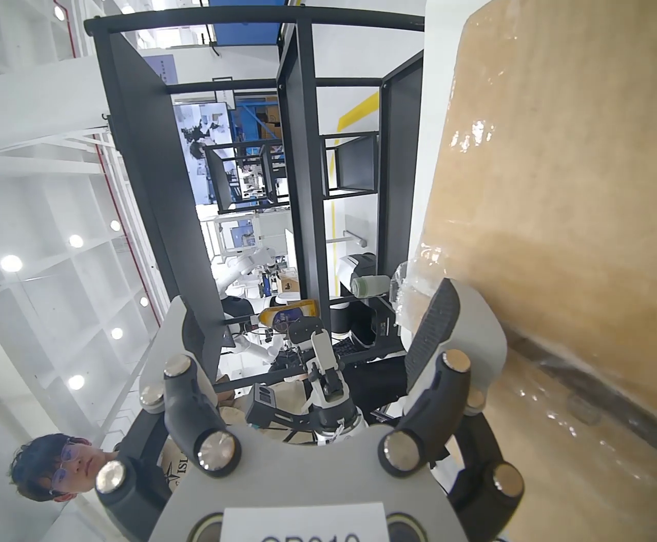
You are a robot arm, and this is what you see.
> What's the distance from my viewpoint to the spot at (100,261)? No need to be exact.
388 centimeters.
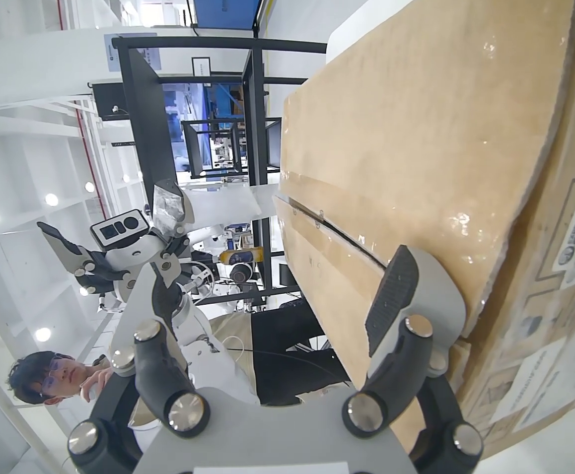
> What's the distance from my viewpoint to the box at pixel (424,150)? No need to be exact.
10 centimeters.
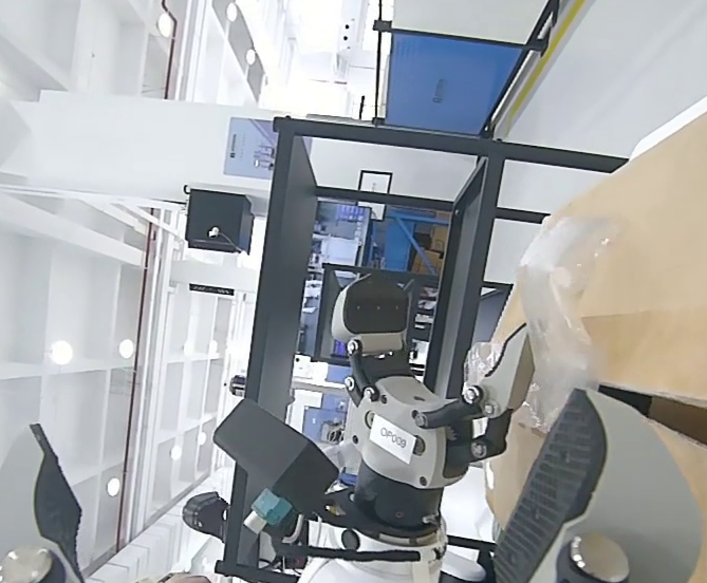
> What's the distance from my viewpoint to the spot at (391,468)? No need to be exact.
30 centimeters.
